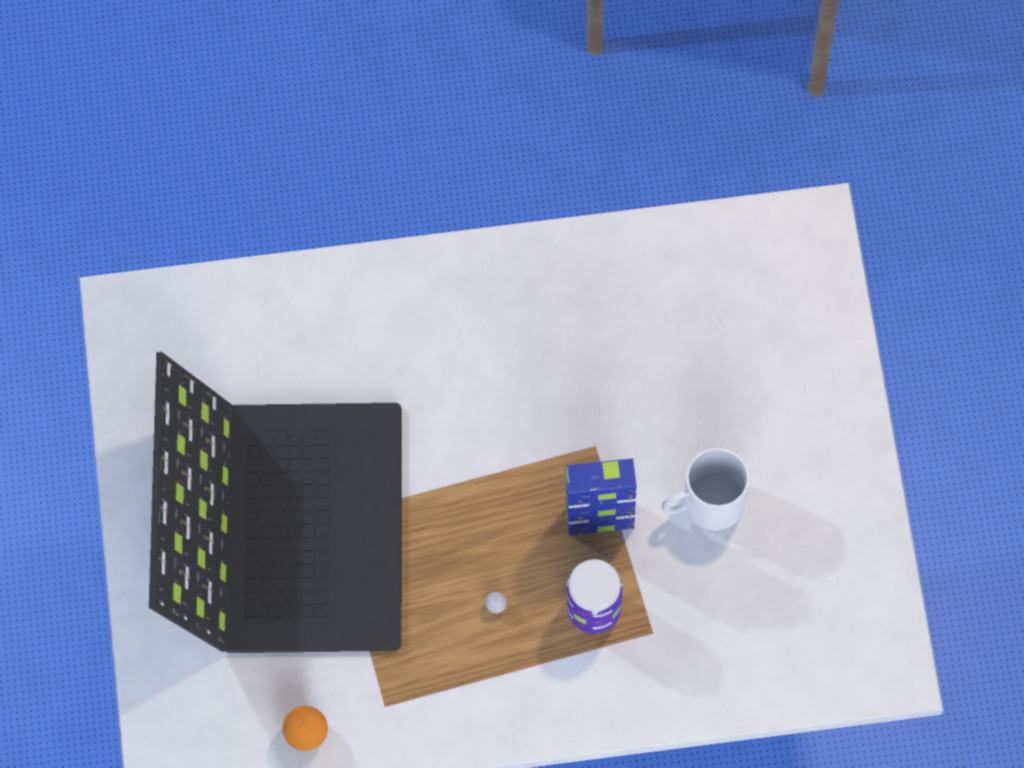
Looking through the camera, the jar located at (594, 596) is about 15 ft away.
The range from the camera to the box located at (600, 496) is 15 ft.
The camera is separated from the mug located at (713, 490) by 15 ft.
Taking depth into account, the point at (321, 425) and the mug located at (713, 490) are 2 ft apart.
From the lens, the point at (153, 610) is about 14 ft away.
The distance separating the jar located at (594, 596) and the point at (346, 331) is roughly 2 ft.
The image puts the point at (257, 643) at a depth of 15 ft.
